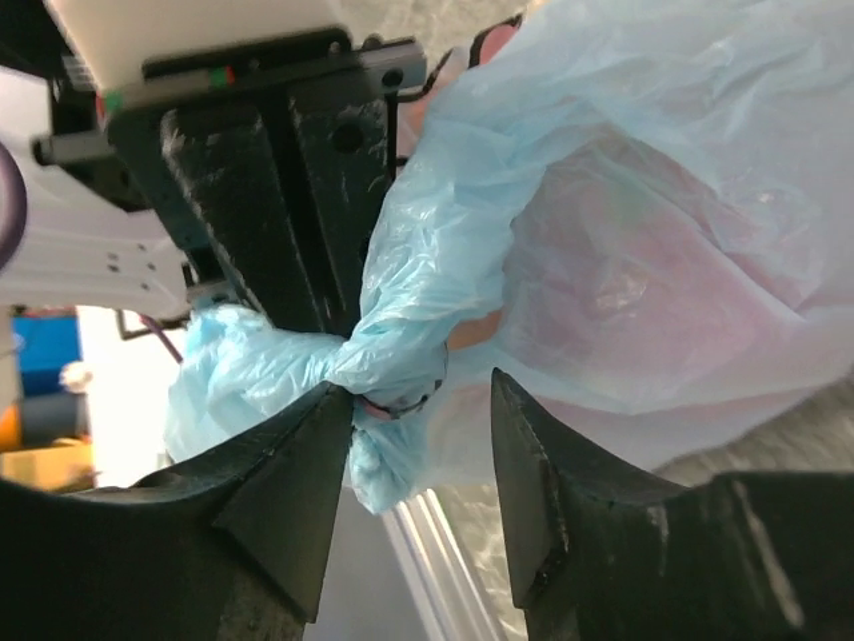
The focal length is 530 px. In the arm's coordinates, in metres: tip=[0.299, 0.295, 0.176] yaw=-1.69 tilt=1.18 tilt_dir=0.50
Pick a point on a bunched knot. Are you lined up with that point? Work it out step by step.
Bunched knot: at (398, 363)
Spot straight below the gripper: (449, 379)
Gap right in the picture ≈ 0.013 m (measured parallel to the ground, though from here the point appears left of the landing spot)
Gap up in the picture ≈ 0.008 m
Picture right, in the arm's axes = (cos(yaw), sin(yaw)) = (cos(-1.69), sin(-1.69)) = (-0.119, -0.993)
Picture up, in the arm's axes = (-sin(yaw), cos(yaw)) = (0.993, -0.119)
Move = gap right × picture right + gap up × picture up = 0.013 × (-0.119, -0.993) + 0.008 × (0.993, -0.119) = (0.006, -0.014) m
Goal = tip + move = (0.299, 0.295) + (0.006, -0.014) = (0.305, 0.281) m
Length of the move = √(0.006² + (-0.014)²) = 0.015 m
Lined up (within 0.02 m)? 0.015 < 0.02, so yes
